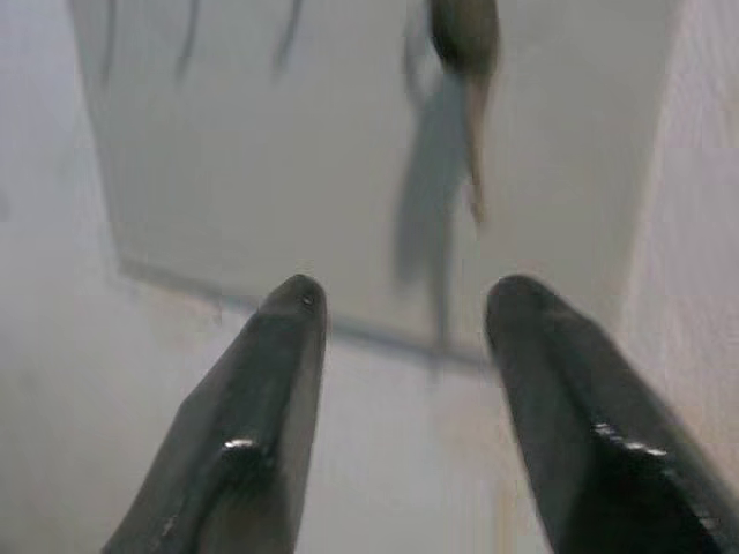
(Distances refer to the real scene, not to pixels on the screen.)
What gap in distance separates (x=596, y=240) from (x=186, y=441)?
0.445 ft

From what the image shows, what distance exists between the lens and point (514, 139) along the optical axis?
149 mm

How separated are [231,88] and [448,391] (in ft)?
0.521

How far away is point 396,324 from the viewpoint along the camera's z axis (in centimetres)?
19.5

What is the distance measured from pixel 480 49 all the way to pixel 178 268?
0.192m

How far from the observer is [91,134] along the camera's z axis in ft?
0.854

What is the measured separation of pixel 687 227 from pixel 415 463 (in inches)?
5.81

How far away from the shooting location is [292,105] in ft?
0.619

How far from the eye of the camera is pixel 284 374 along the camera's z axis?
6.4 centimetres

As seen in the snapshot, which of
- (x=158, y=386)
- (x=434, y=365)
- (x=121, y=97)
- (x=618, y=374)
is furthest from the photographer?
(x=158, y=386)

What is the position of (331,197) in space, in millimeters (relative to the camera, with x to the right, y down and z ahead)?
(-16, -30, 192)

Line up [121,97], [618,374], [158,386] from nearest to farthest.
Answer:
[618,374] < [121,97] < [158,386]

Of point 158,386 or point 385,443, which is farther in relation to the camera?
point 158,386

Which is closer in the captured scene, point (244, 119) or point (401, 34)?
point (401, 34)

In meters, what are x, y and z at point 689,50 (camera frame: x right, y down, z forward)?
(0.087, -0.060, 0.126)

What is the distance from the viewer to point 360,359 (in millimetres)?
211

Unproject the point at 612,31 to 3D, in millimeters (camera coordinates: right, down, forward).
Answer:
(69, -68, 132)

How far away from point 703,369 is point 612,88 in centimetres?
9.3

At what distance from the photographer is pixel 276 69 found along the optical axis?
0.616ft

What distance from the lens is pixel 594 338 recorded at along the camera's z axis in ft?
0.235

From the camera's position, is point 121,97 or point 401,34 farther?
point 121,97

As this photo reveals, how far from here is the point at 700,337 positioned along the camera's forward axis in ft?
0.478

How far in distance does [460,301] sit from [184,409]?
0.420ft
